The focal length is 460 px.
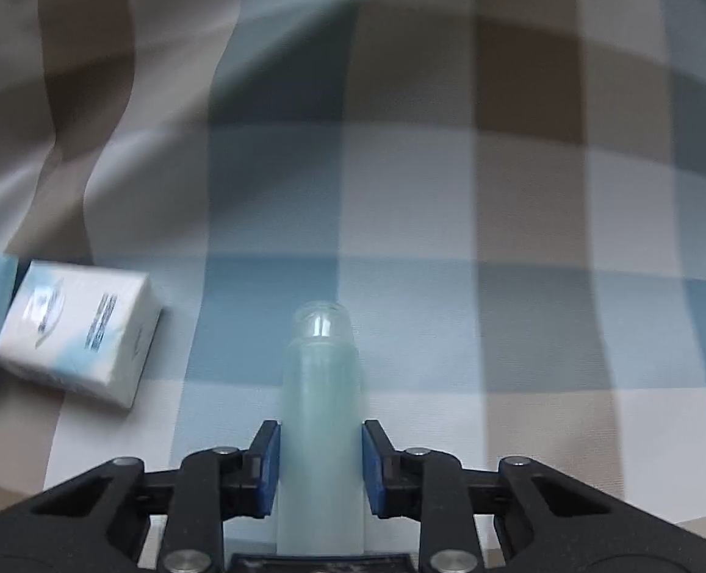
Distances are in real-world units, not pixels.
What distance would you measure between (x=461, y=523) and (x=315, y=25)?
0.18m

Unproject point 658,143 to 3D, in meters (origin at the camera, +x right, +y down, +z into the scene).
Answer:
(0.165, -0.080, 0.197)

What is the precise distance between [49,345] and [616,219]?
10.62 inches

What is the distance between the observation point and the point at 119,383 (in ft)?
0.54

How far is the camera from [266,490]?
0.332 feet

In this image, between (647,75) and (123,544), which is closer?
(123,544)

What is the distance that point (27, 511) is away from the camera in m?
0.06

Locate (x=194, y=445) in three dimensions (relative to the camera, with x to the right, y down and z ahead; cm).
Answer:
(-6.3, 6.3, 16.7)

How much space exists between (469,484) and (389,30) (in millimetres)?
177

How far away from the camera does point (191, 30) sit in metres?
0.18

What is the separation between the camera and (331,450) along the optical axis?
131 mm

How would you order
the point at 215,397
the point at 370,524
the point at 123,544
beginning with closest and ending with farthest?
the point at 123,544 < the point at 370,524 < the point at 215,397

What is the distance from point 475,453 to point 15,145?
0.30m

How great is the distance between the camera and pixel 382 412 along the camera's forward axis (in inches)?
6.91

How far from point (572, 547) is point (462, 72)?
0.19m

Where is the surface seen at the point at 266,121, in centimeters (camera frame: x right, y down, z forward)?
(-3.6, -7.2, 18.6)

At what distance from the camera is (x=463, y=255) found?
201mm

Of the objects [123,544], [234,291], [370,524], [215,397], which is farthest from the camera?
[234,291]

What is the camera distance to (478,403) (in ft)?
0.58

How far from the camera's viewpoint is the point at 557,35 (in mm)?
184

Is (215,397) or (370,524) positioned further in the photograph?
(215,397)

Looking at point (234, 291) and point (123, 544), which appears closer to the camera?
point (123, 544)

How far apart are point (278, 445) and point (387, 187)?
0.12 m
